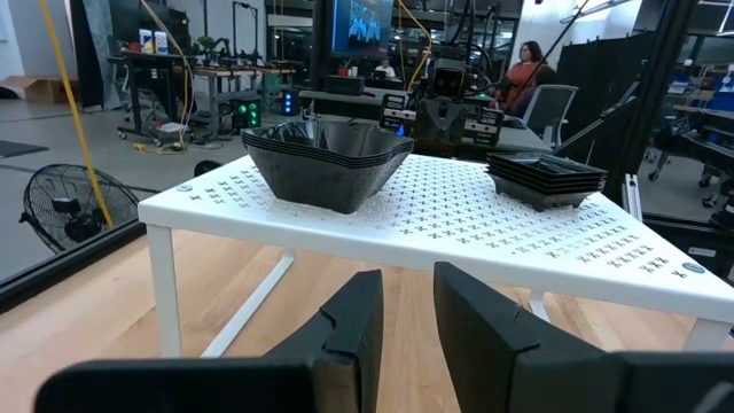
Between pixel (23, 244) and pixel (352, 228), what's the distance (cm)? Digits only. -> 241.2
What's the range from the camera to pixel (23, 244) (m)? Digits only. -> 1.881
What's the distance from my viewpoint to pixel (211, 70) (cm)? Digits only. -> 365.7
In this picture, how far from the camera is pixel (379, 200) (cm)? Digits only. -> 28.4
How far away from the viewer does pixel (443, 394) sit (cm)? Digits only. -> 30.4
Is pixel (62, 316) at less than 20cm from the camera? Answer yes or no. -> no
